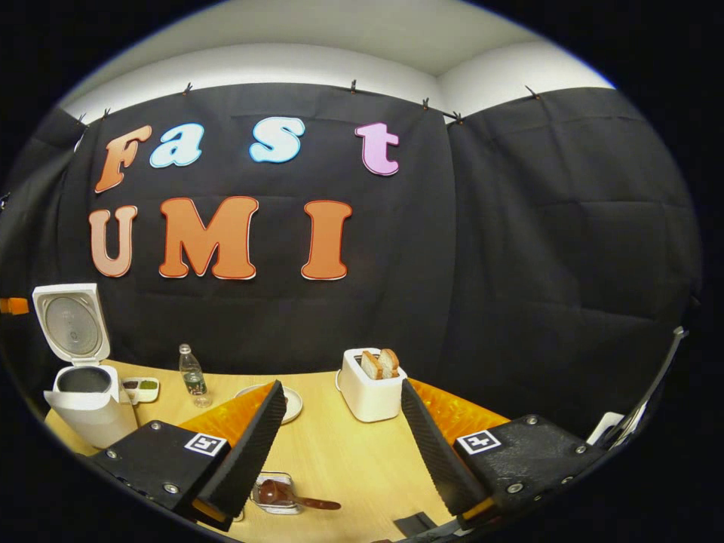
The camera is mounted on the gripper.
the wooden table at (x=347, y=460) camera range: 0.36 m
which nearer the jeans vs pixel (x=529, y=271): not visible
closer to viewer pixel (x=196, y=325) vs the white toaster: the white toaster
